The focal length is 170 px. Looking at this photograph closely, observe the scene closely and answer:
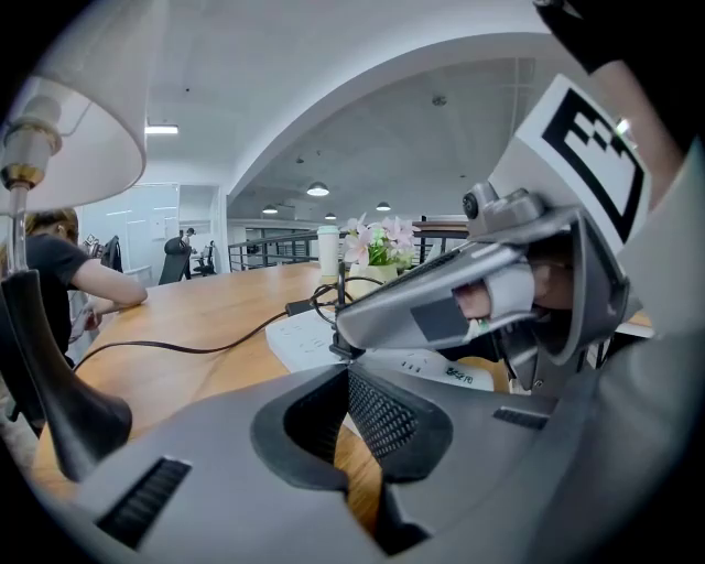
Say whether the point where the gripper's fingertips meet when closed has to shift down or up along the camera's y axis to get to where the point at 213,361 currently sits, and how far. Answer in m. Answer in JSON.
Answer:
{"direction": "down", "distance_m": 0.040}

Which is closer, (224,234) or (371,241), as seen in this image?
(371,241)

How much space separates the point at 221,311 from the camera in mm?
289

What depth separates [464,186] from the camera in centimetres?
406.2

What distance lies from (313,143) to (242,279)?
12.610 ft

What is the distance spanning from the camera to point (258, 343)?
0.197 m

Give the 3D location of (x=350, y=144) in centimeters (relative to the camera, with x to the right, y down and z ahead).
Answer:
(1.9, -299.0, 300.1)

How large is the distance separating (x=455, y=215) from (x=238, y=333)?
7.661 meters

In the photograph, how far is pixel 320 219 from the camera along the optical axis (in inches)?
221.45

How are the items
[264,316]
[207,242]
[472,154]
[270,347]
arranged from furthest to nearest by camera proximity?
1. [207,242]
2. [472,154]
3. [264,316]
4. [270,347]

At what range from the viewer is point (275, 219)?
528.1 cm

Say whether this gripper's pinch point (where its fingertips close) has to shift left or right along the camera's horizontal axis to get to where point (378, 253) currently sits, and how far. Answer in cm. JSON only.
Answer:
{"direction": "right", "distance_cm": 4.8}

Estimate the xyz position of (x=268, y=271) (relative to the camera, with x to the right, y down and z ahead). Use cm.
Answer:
(-39.8, -5.3, 76.1)

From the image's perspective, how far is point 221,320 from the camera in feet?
0.829

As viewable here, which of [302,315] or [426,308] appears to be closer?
[426,308]

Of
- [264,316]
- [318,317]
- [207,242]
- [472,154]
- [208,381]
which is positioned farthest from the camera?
[207,242]

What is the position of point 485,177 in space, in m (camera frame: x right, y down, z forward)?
(3.711, -2.874, 3.359)

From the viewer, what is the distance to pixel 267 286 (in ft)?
1.552

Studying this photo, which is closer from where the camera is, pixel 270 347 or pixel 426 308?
pixel 426 308

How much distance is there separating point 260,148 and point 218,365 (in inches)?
106.37

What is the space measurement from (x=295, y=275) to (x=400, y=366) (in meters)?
0.583

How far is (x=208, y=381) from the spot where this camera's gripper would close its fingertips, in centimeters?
15.8

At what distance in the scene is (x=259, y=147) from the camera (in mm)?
1758

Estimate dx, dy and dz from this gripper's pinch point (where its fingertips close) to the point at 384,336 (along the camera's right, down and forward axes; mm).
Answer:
(10, -26, -28)

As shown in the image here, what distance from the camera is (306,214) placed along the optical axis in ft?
17.758

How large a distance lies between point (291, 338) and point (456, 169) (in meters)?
5.195

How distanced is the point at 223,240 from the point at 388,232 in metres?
4.128
